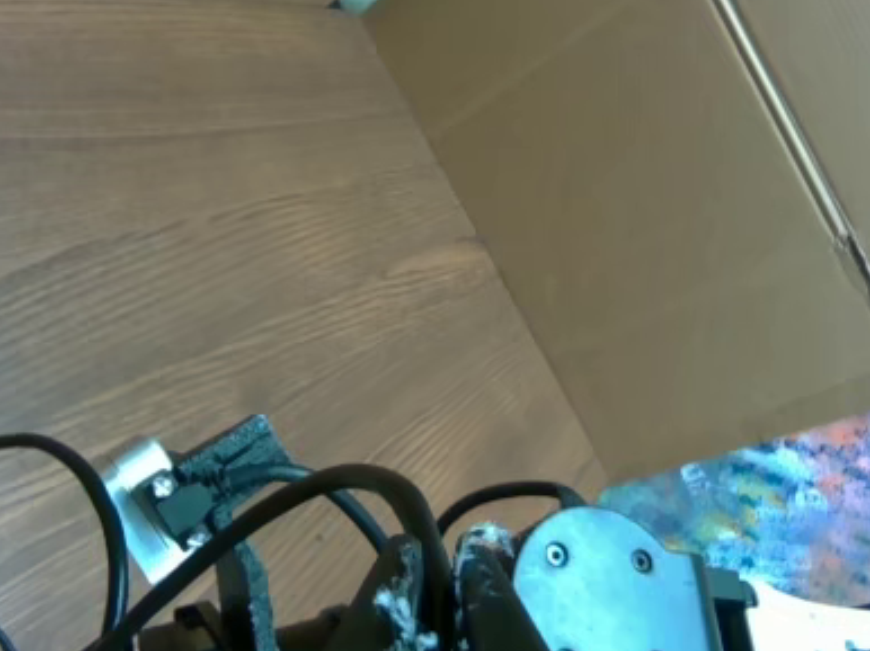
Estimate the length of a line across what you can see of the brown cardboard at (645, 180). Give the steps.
True size ~ 41.2 cm
Opposite edges: (495, 256), (769, 119)
Size in pixels = sqrt((769 - 495)**2 + (256 - 119)**2) = 306 px
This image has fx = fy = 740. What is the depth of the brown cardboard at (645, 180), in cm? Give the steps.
Distance = focal length * true size / size in pixels = 740 * 41.2 / 306 = 99.6 cm
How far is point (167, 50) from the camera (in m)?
0.758
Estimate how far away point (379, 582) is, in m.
0.079
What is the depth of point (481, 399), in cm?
94.3
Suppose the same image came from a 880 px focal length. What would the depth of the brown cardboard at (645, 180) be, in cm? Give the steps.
Distance = focal length * true size / size in pixels = 880 * 41.2 / 306 = 118.5 cm
